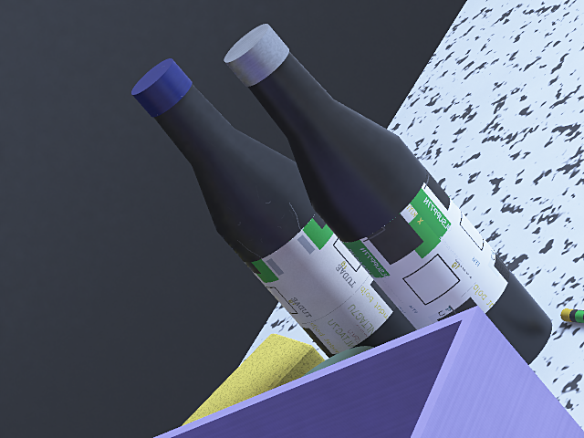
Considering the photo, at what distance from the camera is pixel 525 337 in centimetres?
115.7

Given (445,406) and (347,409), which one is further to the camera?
(347,409)

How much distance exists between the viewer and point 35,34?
1751 mm

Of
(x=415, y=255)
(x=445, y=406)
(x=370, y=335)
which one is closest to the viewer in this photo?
(x=445, y=406)

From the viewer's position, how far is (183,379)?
1.76m

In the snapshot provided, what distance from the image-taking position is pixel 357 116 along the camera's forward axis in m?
1.13

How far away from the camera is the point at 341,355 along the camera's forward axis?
1208 mm

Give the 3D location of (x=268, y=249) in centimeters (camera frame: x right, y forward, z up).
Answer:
(-1.3, 120.3, -1.7)

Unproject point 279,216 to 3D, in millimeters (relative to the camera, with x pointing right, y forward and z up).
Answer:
(-7, 1196, 1)

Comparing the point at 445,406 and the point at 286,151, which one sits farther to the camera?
the point at 286,151

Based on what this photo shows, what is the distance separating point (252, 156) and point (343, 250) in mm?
76

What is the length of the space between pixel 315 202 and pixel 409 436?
27.5 centimetres

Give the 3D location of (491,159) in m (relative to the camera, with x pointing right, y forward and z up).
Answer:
(0.132, 1.419, 0.040)

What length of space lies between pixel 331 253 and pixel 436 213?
9.7 cm

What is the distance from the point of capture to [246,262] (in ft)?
4.00

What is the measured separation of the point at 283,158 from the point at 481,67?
39.0cm

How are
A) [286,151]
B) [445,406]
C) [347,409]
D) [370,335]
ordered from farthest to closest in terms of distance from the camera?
[286,151], [370,335], [347,409], [445,406]

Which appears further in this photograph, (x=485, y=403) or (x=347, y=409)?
(x=347, y=409)

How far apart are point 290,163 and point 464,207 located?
0.685 ft

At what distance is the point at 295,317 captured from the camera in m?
1.24

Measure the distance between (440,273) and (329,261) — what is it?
94mm

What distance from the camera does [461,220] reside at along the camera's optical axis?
1.15 meters

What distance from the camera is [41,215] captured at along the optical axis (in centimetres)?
170.4
